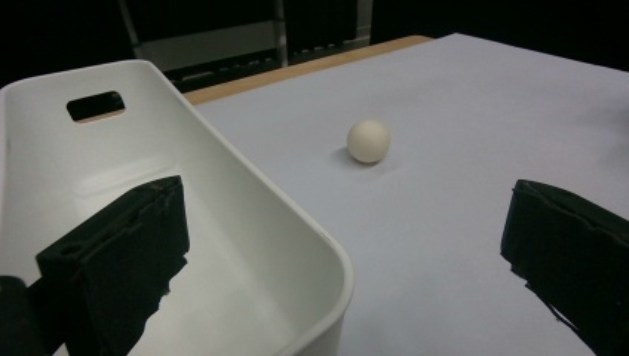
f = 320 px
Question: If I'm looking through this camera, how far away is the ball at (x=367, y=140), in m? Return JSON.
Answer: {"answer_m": 0.287}

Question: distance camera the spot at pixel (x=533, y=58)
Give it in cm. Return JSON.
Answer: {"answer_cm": 55.1}

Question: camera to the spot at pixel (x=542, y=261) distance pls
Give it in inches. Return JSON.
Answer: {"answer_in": 2.9}

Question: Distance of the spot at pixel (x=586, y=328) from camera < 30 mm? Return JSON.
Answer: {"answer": false}

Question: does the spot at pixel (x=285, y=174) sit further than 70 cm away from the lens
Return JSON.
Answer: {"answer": false}

